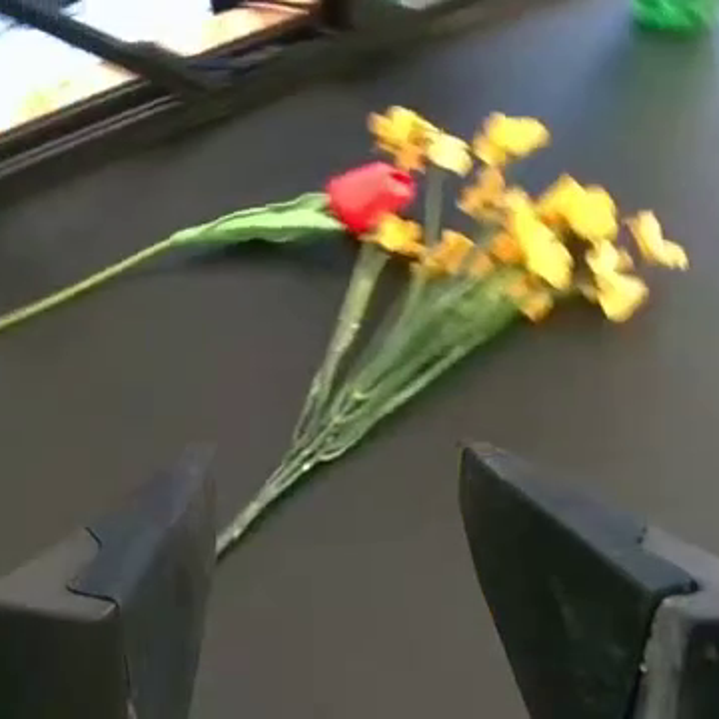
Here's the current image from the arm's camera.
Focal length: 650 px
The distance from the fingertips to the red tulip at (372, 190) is 26.3 cm.
